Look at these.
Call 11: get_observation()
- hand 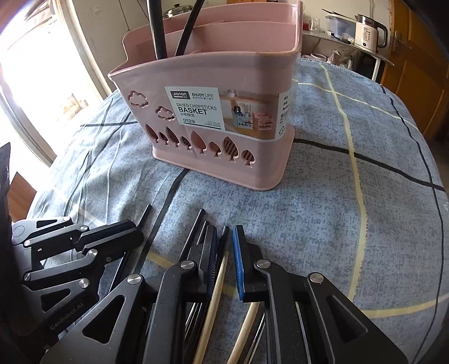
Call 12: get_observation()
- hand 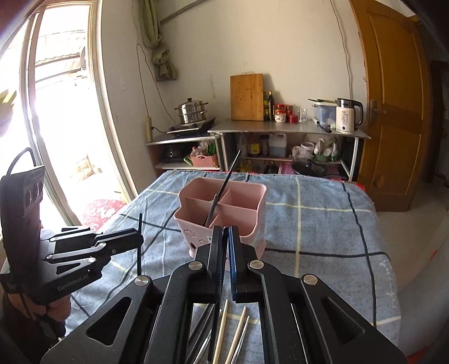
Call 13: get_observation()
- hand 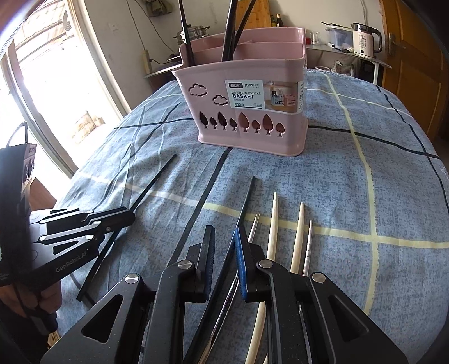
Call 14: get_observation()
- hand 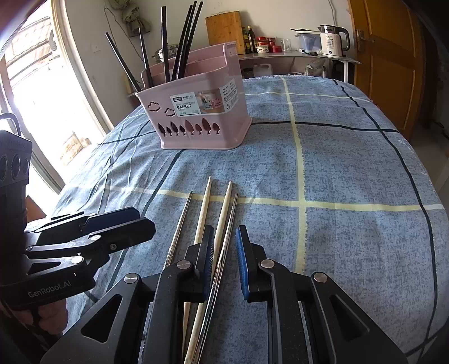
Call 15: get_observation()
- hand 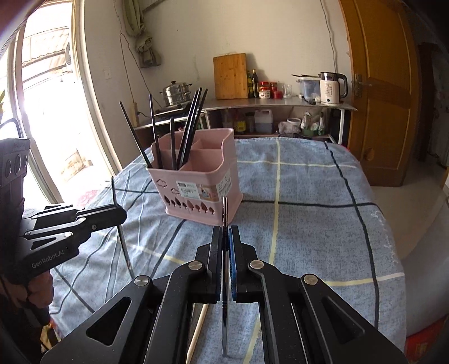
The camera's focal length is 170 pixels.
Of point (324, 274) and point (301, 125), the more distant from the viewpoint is point (301, 125).
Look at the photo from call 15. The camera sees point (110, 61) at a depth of 94.5 cm.
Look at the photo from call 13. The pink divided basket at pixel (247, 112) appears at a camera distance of 17.0 cm.
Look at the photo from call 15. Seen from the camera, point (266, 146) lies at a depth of 51.8 cm.
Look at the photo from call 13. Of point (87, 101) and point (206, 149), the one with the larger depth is point (87, 101).
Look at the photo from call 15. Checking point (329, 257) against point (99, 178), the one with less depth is point (329, 257).
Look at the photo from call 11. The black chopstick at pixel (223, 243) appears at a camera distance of 12.4 cm.
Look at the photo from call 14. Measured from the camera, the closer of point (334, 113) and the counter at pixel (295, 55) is point (334, 113).
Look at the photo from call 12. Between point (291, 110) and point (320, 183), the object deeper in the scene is point (291, 110).
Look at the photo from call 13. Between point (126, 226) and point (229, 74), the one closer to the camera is point (229, 74).
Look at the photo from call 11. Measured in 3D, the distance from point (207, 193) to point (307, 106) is 17.9 cm.
